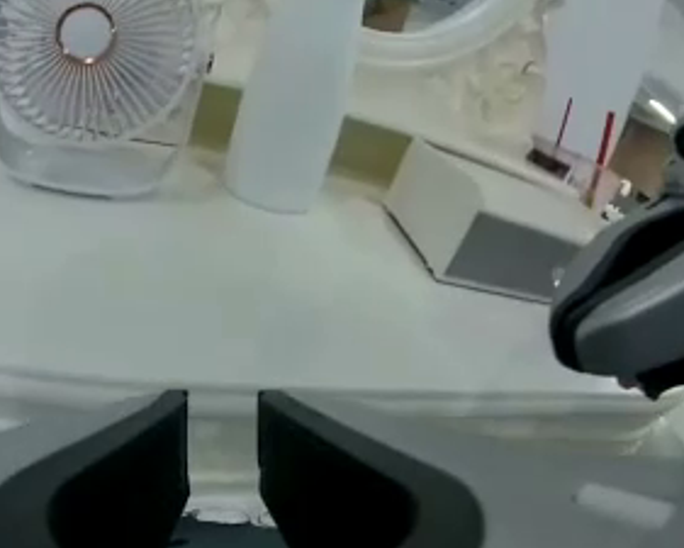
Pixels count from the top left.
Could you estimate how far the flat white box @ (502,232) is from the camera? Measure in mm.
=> ~305 mm.
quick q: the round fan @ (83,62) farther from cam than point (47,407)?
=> Yes.
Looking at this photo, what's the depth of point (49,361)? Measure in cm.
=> ~12.3 cm.
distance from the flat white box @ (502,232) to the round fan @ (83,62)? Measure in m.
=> ~0.332 m.
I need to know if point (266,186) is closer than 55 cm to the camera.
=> Yes.
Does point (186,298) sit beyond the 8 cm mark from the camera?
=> Yes.
